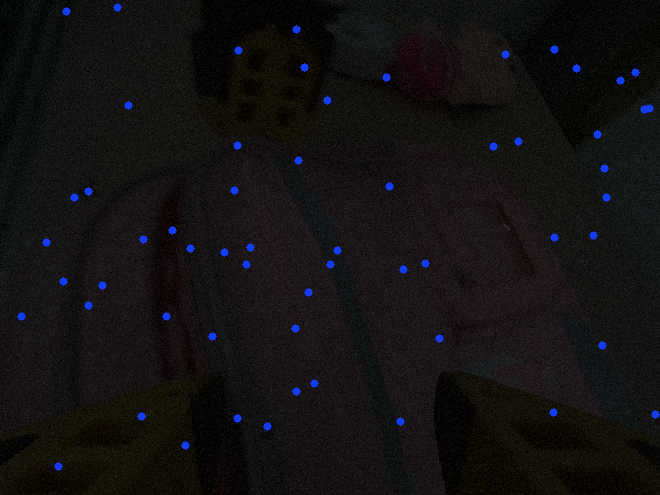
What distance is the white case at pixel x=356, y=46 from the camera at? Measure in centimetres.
around 48 centimeters
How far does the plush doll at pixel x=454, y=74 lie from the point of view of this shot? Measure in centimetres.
around 50 centimeters
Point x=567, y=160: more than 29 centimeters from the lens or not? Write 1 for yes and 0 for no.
1
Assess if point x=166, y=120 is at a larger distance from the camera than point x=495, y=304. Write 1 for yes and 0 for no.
1
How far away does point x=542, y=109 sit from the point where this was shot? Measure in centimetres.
around 69 centimeters
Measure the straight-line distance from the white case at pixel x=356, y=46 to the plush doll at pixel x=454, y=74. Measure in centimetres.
around 13 centimeters
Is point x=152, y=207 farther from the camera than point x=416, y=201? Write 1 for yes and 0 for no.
0
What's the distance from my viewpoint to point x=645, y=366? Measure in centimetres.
around 44 centimeters
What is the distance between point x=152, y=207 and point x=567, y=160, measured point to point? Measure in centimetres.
around 65 centimeters
